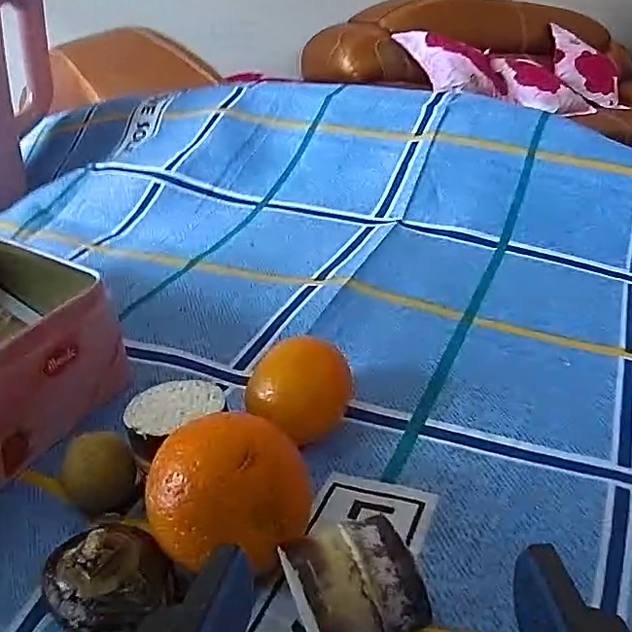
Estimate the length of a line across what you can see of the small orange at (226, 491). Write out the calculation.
Physical size ~ 4.5 cm
Opposite edges: (145, 489), (312, 494)
Size in the image = sqrt((312 - 145)**2 + (494 - 489)**2) = 167 px
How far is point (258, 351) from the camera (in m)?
0.249
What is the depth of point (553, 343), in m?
0.262
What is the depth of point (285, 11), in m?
2.124
